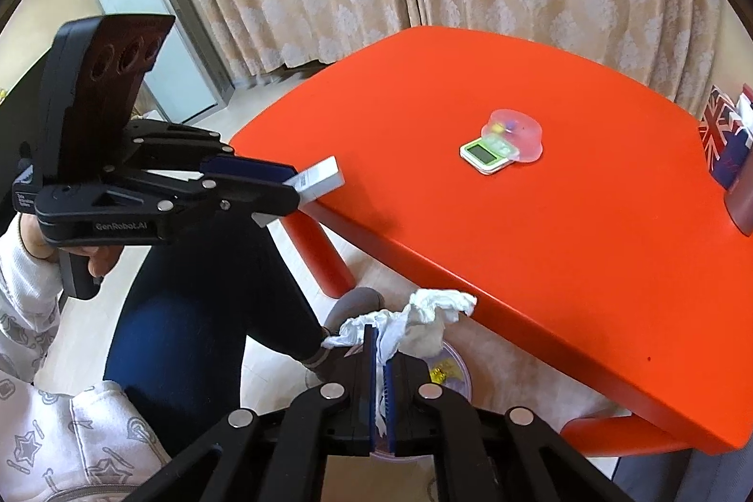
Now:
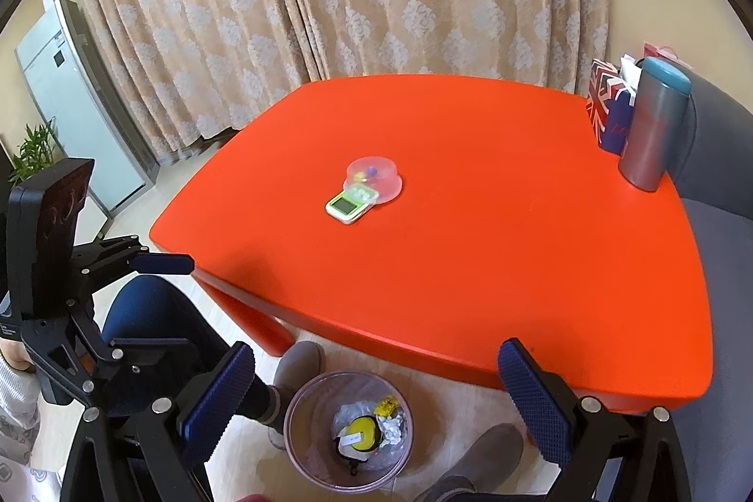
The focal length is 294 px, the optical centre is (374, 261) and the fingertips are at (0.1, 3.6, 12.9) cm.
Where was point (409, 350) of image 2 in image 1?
[541, 329]
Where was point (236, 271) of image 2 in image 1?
[340, 198]
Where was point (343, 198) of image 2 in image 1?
[480, 145]
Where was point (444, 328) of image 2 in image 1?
[575, 315]
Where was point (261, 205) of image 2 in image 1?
[375, 132]
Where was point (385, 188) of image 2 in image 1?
[525, 148]
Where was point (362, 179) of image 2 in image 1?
[503, 131]
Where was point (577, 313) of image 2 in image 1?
[681, 335]
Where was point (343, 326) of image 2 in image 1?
[470, 284]
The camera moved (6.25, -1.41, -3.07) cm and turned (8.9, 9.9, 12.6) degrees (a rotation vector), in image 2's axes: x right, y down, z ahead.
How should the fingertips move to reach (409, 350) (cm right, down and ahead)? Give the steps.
Same point in image 1: (541, 329)
Lens distortion: too large to triangulate
Estimated depth ≈ 19.9 cm
Right of the camera ≈ 2.5 cm
Down from the camera ≈ 6.3 cm
Offset = (right, down, depth) - fingertips = (2.5, 6.3, 19.9) - (0.1, 3.6, 12.9) = (2.4, 2.7, 7.0) cm
Between the fingers? no
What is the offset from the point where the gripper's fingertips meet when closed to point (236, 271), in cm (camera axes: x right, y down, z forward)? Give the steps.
Same point in image 1: (340, 198)
Lens distortion: too large to triangulate
Estimated depth ≈ 27.6 cm
Right of the camera ≈ -14.1 cm
Down from the camera ≈ 1.1 cm
Offset = (right, down, depth) - fingertips = (-14.1, 1.1, 27.6) - (0.1, 3.6, 12.9) = (-14.2, -2.5, 14.7) cm
Between the fingers? no
